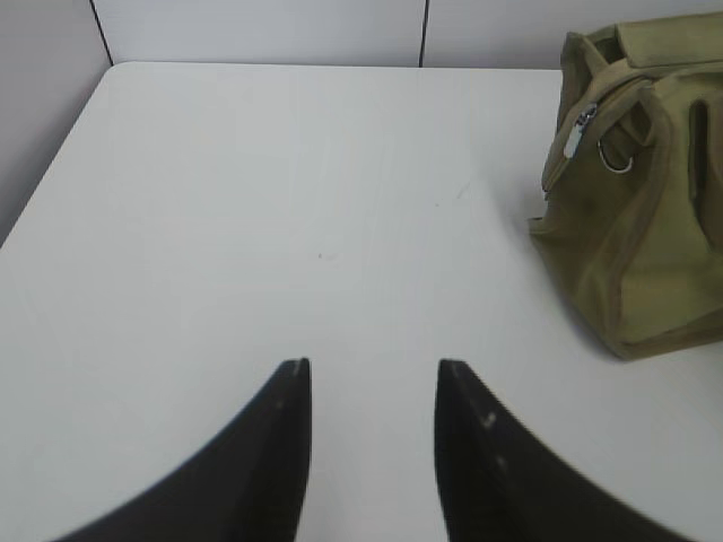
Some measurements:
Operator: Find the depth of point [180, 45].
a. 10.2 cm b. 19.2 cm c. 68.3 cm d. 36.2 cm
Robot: c
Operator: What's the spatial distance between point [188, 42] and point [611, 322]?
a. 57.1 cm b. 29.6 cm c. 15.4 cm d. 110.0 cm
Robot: a
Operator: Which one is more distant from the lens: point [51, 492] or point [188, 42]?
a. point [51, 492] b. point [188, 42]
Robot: b
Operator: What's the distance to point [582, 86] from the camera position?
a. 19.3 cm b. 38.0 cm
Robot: b
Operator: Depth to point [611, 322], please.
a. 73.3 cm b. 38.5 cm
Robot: b
